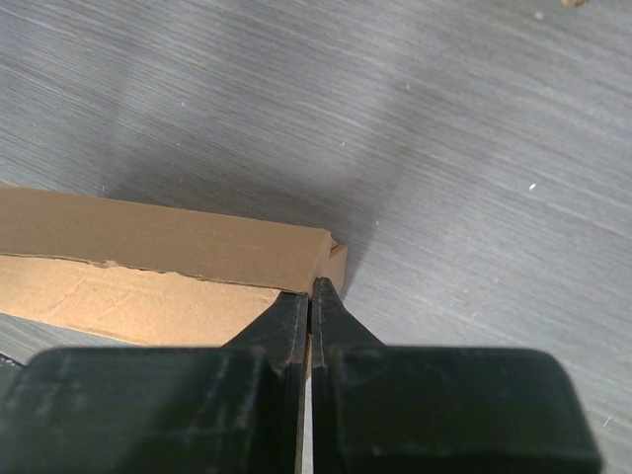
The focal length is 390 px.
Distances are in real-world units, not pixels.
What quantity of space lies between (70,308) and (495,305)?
236 millimetres

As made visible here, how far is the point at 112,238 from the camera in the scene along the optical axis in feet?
0.535

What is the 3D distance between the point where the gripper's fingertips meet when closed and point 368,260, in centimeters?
10.6

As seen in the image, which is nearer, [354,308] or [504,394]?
[504,394]

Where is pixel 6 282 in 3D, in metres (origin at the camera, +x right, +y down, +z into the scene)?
(-0.149, 0.022, 0.183)

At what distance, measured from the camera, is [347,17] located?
219 mm

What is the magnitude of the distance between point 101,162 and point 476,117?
24.6 centimetres

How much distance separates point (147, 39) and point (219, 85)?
55 millimetres

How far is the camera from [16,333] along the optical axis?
313mm

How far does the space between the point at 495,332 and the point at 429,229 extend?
79mm

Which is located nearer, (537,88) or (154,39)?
(537,88)

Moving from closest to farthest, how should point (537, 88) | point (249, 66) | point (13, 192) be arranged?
point (13, 192) → point (537, 88) → point (249, 66)

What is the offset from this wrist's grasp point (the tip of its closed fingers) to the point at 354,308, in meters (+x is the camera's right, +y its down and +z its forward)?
(0.027, 0.030, 0.108)

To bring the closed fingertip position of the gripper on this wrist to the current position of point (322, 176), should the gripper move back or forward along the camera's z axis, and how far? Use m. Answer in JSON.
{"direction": "forward", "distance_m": 0.093}

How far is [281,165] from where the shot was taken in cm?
24.5

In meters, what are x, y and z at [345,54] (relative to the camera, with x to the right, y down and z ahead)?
(0.016, -0.106, 0.224)

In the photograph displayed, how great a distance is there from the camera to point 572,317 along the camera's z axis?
23.5 centimetres

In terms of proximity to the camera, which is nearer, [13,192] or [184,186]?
[13,192]

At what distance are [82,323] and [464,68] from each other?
23.8 cm

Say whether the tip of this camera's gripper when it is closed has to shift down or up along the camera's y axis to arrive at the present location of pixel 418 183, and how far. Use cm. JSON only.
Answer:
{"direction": "up", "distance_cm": 5.0}

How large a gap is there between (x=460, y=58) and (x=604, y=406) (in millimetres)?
233

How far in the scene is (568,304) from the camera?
233 mm

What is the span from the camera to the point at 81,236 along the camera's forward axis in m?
0.164

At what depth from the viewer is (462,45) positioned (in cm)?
21.3

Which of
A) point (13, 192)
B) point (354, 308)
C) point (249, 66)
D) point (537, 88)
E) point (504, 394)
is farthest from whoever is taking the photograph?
point (354, 308)

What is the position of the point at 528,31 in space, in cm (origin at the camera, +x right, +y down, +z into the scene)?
(11.4, -11.1, 20.6)

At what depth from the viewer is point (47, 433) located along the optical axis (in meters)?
0.030
